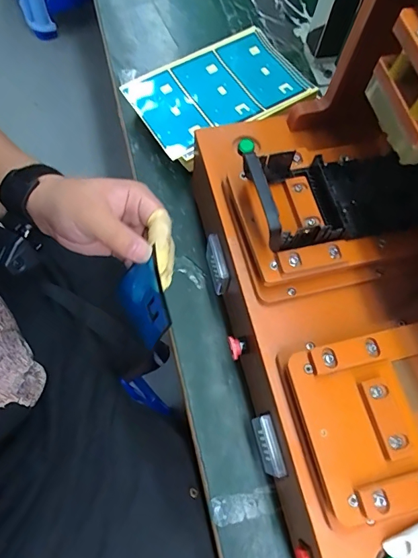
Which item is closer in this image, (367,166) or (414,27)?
(414,27)

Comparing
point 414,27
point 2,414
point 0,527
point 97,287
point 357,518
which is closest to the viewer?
point 414,27

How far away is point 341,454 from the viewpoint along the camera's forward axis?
0.948 feet

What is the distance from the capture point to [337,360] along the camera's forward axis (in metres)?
0.306

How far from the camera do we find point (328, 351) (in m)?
0.310

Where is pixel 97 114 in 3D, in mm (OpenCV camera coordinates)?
(-453, -665, 1645)

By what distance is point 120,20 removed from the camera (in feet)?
2.191

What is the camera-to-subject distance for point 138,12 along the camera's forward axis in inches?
26.68

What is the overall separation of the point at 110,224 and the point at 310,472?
0.243m

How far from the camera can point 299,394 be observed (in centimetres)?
30.6

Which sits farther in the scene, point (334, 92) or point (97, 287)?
point (97, 287)

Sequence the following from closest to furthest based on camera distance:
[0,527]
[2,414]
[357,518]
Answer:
1. [357,518]
2. [2,414]
3. [0,527]

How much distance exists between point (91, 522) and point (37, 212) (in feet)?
1.021

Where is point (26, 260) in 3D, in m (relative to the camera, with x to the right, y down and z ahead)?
(-0.164, -0.017, 0.365)

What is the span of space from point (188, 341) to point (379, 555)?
262 mm

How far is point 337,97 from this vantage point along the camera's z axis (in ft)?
1.361

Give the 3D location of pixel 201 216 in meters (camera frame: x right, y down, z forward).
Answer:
(-0.009, -0.079, 0.515)

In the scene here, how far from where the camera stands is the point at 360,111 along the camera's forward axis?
397 millimetres

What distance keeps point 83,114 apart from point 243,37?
1227 millimetres

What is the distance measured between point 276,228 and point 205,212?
0.212 m

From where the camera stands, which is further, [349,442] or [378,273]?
[378,273]

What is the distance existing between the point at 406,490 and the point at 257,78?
1.766ft

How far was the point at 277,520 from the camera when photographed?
0.404 metres
